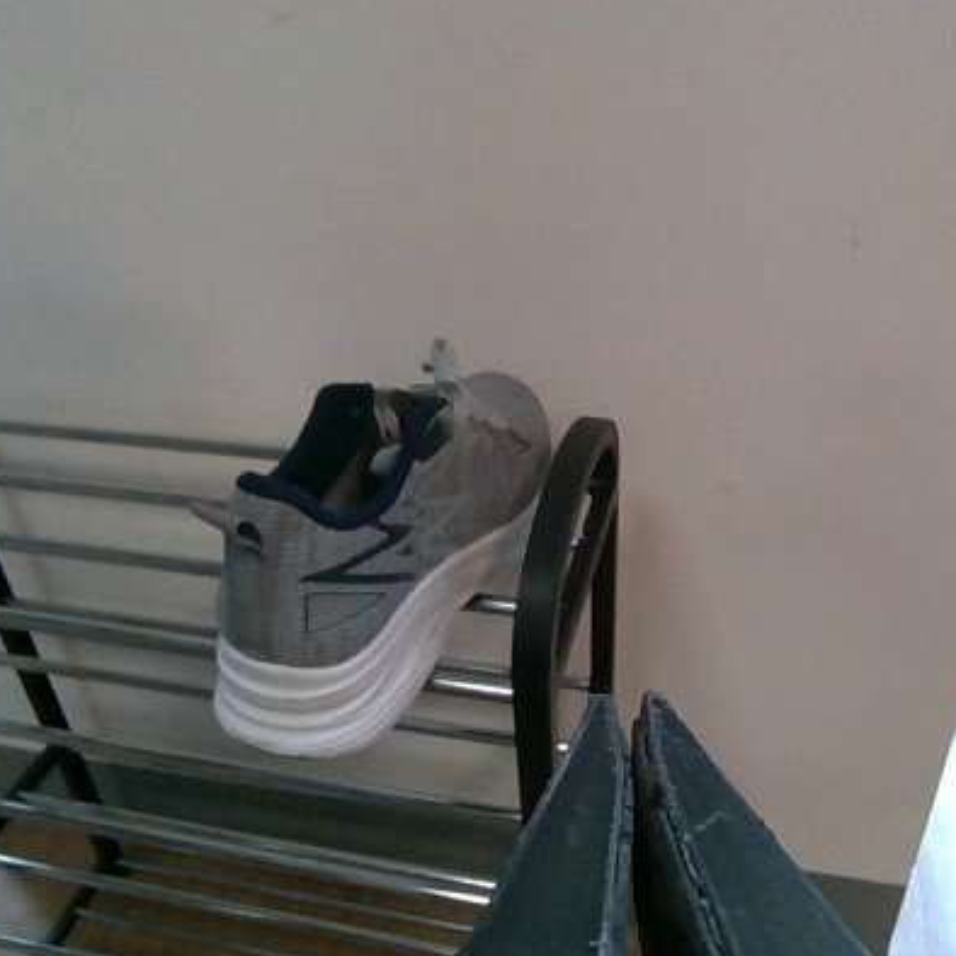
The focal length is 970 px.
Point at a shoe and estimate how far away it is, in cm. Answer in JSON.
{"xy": [374, 530], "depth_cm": 37.0}
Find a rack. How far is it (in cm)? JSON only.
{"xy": [132, 894], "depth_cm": 89.4}
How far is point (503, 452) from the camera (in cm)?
46.3
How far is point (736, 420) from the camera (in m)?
0.570
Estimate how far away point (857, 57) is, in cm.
45.4
